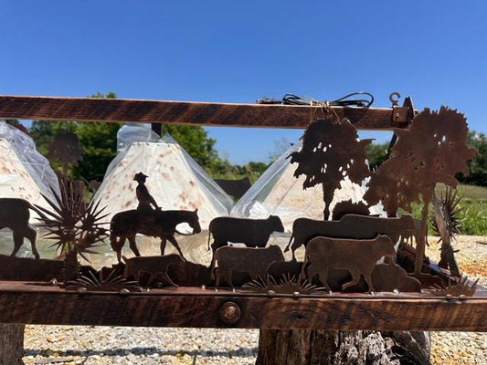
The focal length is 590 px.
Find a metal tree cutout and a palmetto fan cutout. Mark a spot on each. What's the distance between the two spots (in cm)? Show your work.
Metal tree cutout: at (422, 165), depth ~ 136.7 cm
Palmetto fan cutout: at (73, 225), depth ~ 132.8 cm
Difference in the image plane ~ 80.9 cm
Depth difference = 136.7 - 132.8 = 3.9 cm
Distance = sqrt(difference in the image plane**2 + depth difference**2) = sqrt(80.9**2 + 3.9**2) = 81.0 cm
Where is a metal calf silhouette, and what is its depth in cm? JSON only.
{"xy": [349, 229], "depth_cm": 134.6}
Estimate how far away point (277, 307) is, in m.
1.330
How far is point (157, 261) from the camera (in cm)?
131.8
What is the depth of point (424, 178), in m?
1.369
